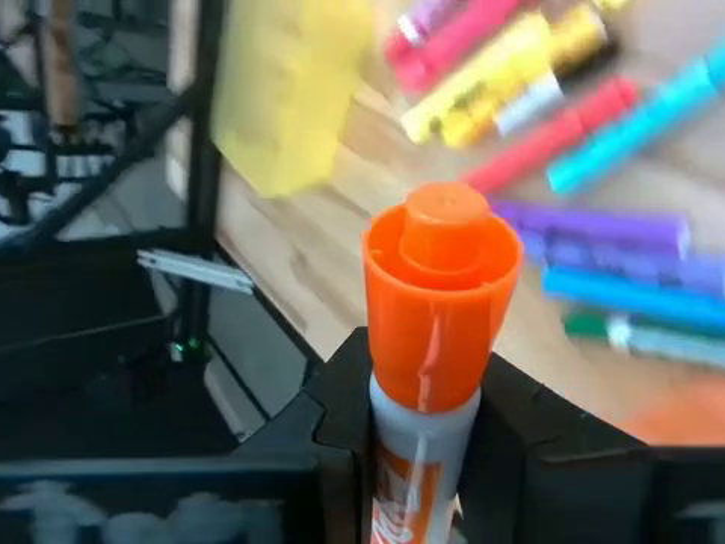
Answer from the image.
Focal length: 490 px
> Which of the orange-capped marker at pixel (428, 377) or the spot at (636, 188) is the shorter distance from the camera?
orange-capped marker at pixel (428, 377)
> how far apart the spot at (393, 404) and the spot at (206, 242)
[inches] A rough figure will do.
27
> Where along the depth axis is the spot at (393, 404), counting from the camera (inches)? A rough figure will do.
3
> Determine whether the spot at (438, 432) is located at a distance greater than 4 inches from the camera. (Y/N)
N
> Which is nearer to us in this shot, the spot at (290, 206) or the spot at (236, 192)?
spot at (290, 206)
